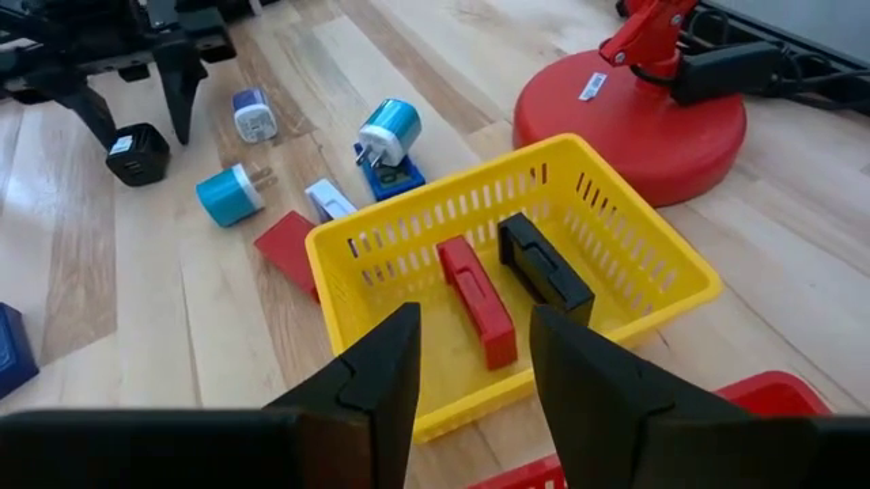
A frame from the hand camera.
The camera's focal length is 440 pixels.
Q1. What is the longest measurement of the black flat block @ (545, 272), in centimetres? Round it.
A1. I'd say 7 cm.

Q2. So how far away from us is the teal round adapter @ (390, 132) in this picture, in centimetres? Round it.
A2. It's 29 cm away.

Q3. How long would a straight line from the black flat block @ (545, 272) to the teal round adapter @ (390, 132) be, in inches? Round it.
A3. Looks like 6 in.

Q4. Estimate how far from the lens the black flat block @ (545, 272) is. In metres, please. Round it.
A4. Approximately 0.21 m.

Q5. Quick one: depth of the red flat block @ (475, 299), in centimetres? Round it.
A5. The red flat block @ (475, 299) sits about 21 cm away.

